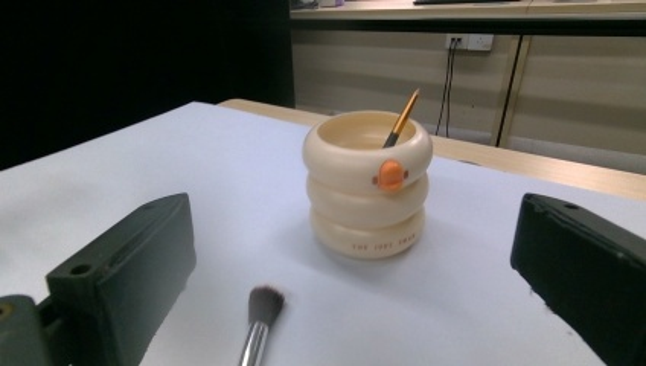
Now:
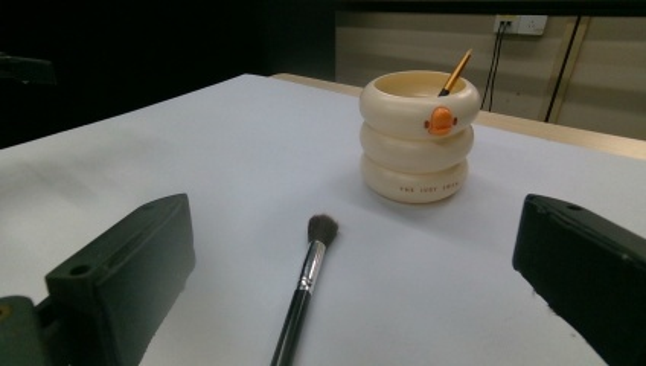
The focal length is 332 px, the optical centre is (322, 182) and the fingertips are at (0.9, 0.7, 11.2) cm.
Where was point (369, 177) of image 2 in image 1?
[320, 232]
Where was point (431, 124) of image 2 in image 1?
[380, 180]
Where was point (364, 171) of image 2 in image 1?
[314, 225]
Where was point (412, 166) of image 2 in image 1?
[363, 222]
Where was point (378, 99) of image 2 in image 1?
[323, 151]
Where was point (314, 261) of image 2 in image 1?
[254, 349]
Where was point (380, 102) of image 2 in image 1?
[324, 154]
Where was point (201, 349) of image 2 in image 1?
out of view
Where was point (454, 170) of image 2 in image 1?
[410, 221]
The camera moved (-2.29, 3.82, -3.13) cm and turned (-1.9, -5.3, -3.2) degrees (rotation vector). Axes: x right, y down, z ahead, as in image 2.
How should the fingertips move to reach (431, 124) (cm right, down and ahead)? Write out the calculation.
Same point in image 1: (380, 180)
Lens distortion: small
With the camera's turn undone = (380, 180) rotated by (1.9, 5.3, 3.2) degrees = (413, 173)
Disparity in y = 173 − 124 = 49 px
Pixels from centre = 173 − 182 = -9 px
Depth = (focal length × move down − pixels from centre × move ahead) ÷ disparity = (332 × 3.82 − (-9) × (-3.13)) ÷ 49 = (1268.24 − 28.17) ÷ 49 = 1240.07 ÷ 49 = 25.3 cm
Right of the camera = (x − centre x) × depth ÷ focal length = (431 − 322) × 25.3 ÷ 332 = 8.3 cm
Down from the camera = (y − centre y) × depth ÷ focal length = (124 − 182) × 25.3 ÷ 332 = -4.4 cm
From the fingertips = (right, down, depth) − fingertips = (8.3, -4.4, 25.3) − (0.9, 0.7, 11.2) = (7.4, -5.1, 14.1) cm
Between the fingers? no
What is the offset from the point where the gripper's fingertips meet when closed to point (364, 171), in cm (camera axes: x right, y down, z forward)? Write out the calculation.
Same point in image 1: (314, 225)
Lens distortion: small
With the camera's turn undone = (314, 225) rotated by (1.9, 5.3, 3.2) degrees = (343, 214)
Disparity in y = 214 − 171 = 43 px
Pixels from centre = 214 − 182 = 32 px
Depth = (focal length × move down − pixels from centre × move ahead) ÷ disparity = (332 × 3.82 − 32 × (-3.13)) ÷ 43 = (1268.24 − (-100.16)) ÷ 43 = 1368.4 ÷ 43 = 31.8 cm
Right of the camera = (x − centre x) × depth ÷ focal length = (364 − 322) × 31.8 ÷ 332 = 4.0 cm
Down from the camera = (y − centre y) × depth ÷ focal length = (171 − 182) × 31.8 ÷ 332 = -1.1 cm
From the fingertips = (right, down, depth) − fingertips = (4.0, -1.1, 31.8) − (0.9, 0.7, 11.2) = (3.1, -1.8, 20.6) cm
Between the fingers? no
